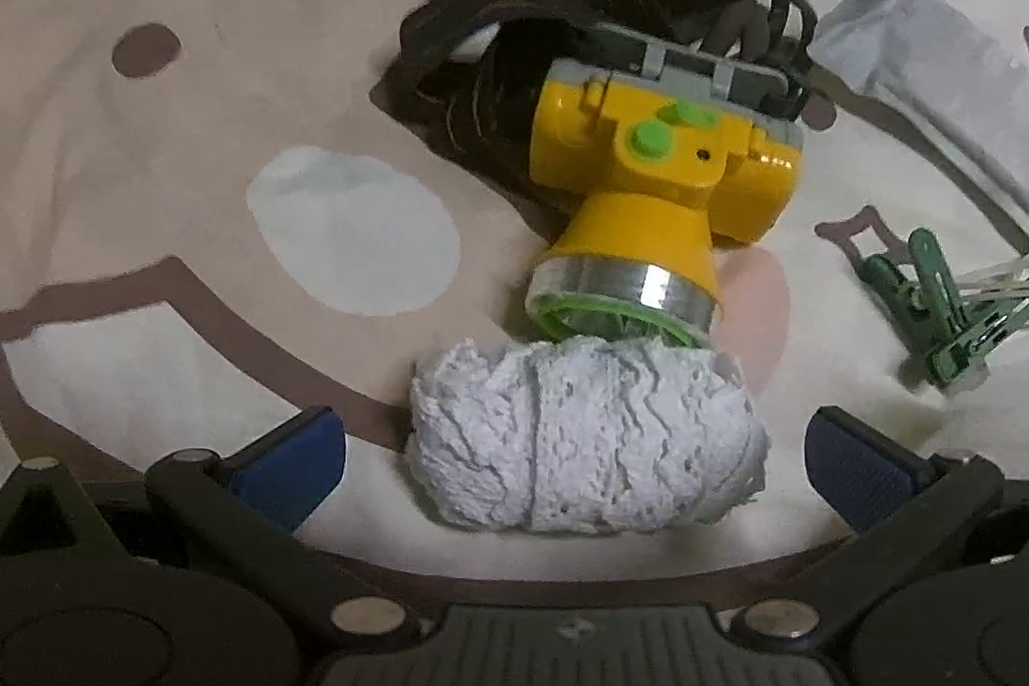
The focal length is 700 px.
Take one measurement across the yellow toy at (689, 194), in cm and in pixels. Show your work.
Real span ≈ 7.1 cm
Edges: (530, 176), (784, 206)
Span in pixels = √((784 − 530)² + (206 − 176)²) = 256 px
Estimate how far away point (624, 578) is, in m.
0.165
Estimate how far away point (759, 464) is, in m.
0.158
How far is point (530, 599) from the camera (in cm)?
16.0
